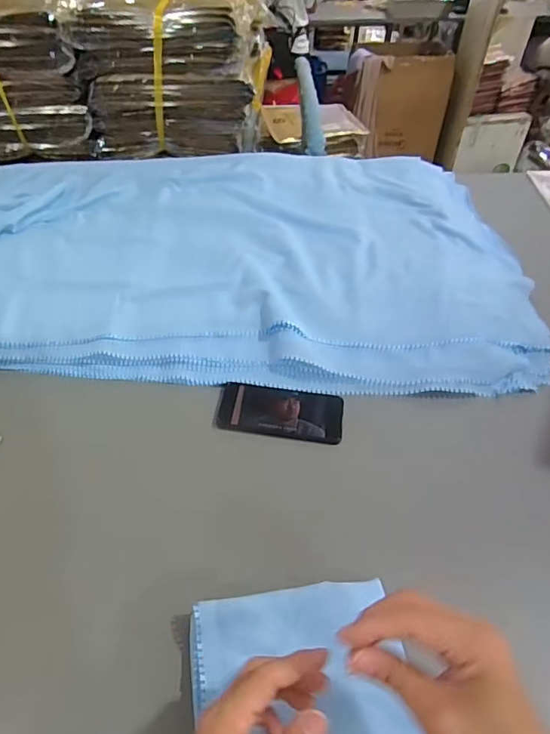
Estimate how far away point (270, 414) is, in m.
0.65
